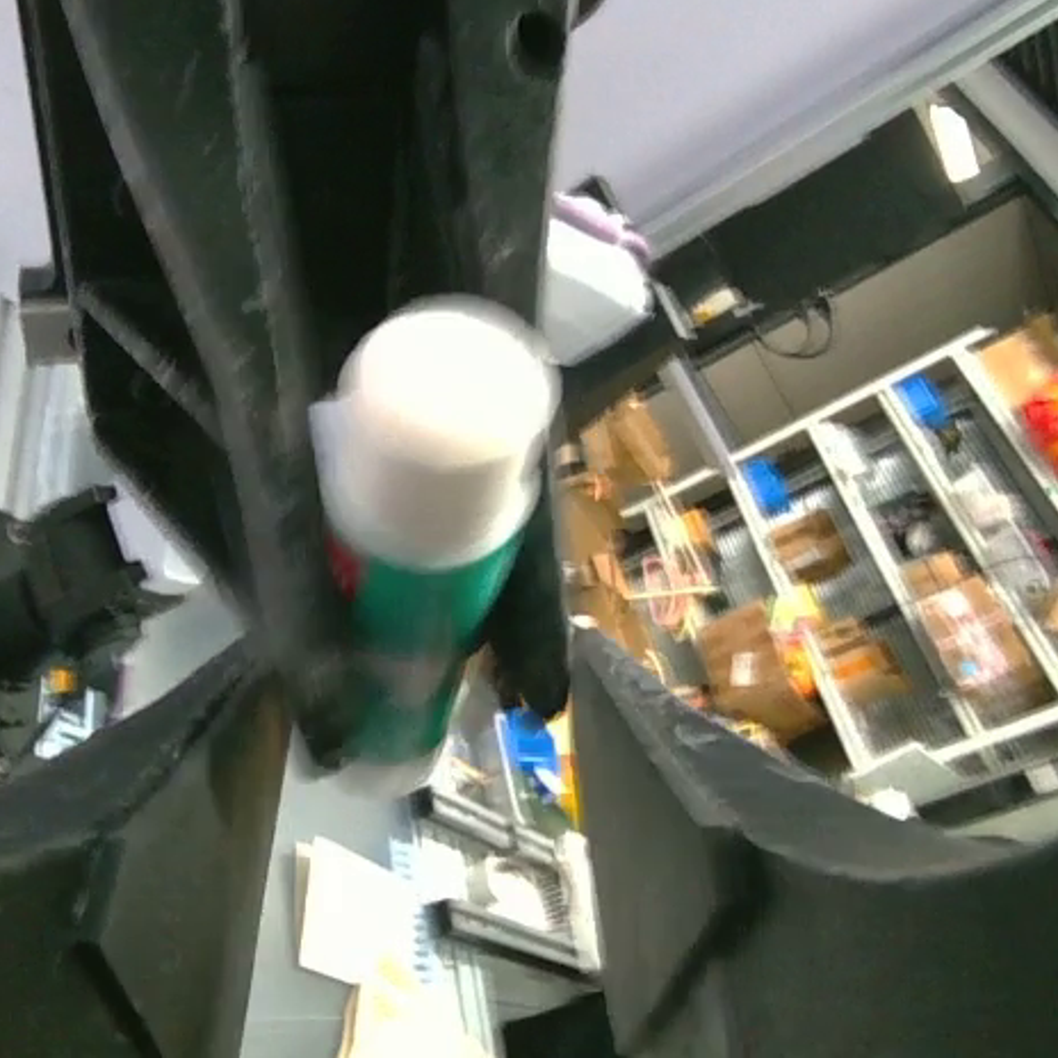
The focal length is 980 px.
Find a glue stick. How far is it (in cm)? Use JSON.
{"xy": [429, 432], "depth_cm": 8.0}
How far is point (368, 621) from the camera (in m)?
0.10
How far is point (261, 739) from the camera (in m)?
0.10
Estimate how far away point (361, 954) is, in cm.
76.8
